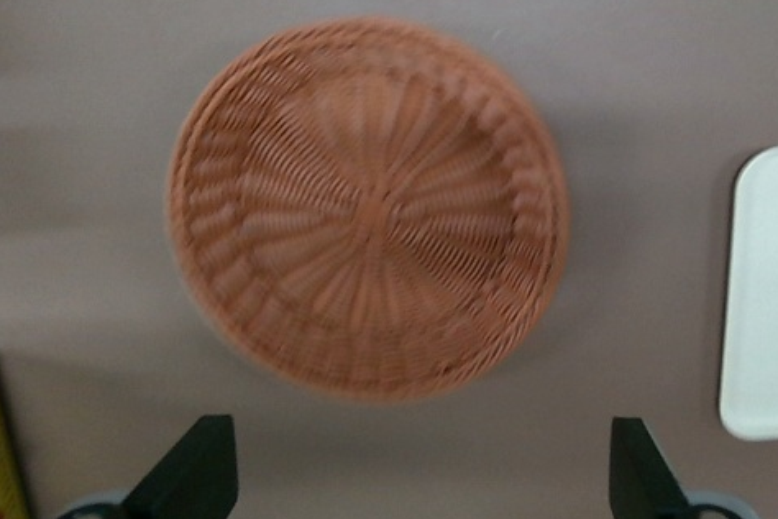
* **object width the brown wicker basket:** 29.0 centimetres
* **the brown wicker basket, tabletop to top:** 5.8 centimetres
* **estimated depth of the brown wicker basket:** 50.9 centimetres
